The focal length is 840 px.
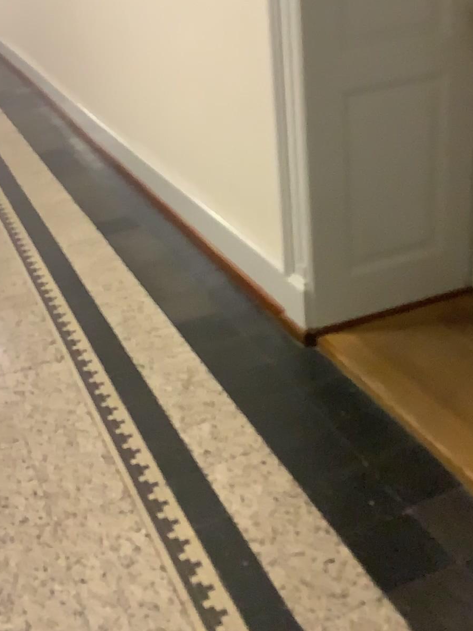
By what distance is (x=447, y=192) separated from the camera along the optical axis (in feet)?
9.09

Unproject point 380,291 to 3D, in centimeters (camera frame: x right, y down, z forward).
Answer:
(49, -8, 282)

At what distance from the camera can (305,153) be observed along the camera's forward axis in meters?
2.54

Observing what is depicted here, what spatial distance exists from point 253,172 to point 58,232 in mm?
1284

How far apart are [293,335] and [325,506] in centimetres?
83

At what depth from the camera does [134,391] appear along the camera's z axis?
2.65 m

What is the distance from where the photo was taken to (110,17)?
4.34 meters

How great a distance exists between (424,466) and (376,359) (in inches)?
19.3

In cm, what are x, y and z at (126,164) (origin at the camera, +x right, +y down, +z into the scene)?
(-64, -88, 486)

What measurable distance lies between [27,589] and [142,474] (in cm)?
44

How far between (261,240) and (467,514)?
136 cm

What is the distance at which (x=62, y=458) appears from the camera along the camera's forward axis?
238cm

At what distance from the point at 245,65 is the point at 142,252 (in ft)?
3.45

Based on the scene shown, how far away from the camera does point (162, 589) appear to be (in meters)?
1.93

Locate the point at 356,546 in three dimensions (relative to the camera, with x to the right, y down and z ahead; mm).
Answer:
(280, 535, 1995)

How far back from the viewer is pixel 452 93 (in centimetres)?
261

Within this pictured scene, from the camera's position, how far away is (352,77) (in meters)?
2.43

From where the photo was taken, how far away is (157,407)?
101 inches
